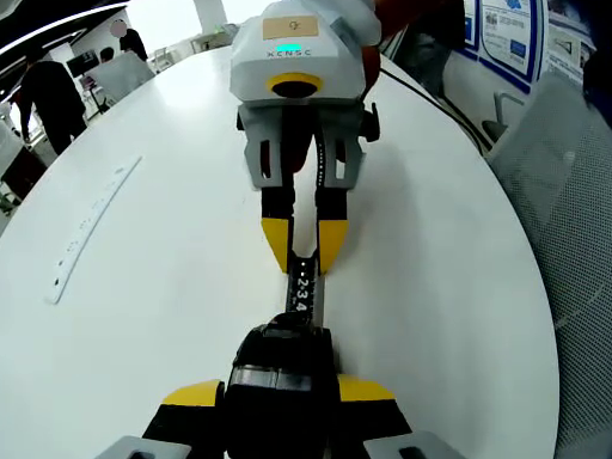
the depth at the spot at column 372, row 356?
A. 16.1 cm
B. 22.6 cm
A.
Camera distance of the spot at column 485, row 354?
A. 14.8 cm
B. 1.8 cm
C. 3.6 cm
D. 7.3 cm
A.
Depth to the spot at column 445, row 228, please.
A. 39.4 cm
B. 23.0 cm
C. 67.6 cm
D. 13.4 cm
B.
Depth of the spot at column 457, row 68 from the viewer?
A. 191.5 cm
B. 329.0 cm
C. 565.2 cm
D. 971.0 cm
A.
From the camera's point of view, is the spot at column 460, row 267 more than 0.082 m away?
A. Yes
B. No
A.
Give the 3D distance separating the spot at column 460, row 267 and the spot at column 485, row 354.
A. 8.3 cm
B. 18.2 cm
A.
